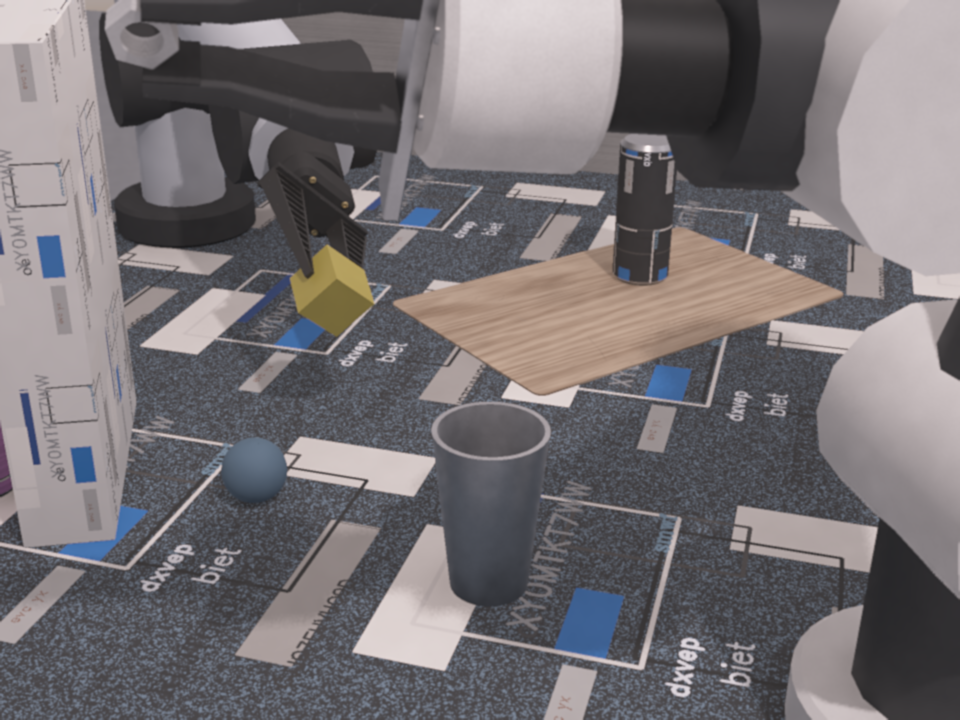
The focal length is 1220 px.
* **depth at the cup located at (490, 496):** 66.3 centimetres
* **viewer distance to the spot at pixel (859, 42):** 36.8 centimetres
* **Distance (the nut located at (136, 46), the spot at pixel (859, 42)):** 22.2 centimetres
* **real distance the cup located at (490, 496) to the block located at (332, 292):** 22.7 centimetres
